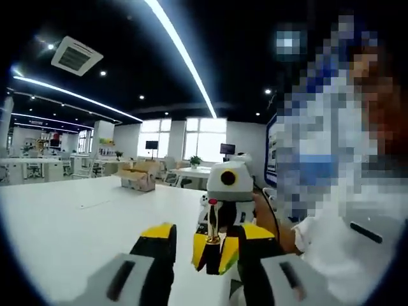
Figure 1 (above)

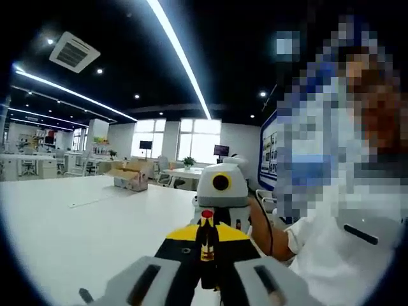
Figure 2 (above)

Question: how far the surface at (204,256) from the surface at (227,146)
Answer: 463 cm

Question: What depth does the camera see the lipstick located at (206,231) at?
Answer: 10 cm

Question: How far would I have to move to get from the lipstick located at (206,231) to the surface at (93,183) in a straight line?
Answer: 99 cm

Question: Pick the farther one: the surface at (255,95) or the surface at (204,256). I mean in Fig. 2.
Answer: The surface at (255,95)

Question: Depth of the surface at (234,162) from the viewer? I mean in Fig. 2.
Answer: 23 cm

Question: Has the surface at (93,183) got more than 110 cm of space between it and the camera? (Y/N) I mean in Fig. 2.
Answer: N

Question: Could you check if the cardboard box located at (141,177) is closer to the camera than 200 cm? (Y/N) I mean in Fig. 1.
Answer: Y

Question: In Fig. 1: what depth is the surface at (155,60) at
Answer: 206 cm

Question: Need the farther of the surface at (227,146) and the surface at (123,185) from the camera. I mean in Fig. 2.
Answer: The surface at (227,146)

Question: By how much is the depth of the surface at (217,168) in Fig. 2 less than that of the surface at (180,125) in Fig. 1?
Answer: 500 cm

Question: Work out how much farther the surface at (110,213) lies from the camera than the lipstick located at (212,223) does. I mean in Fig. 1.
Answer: 28 cm

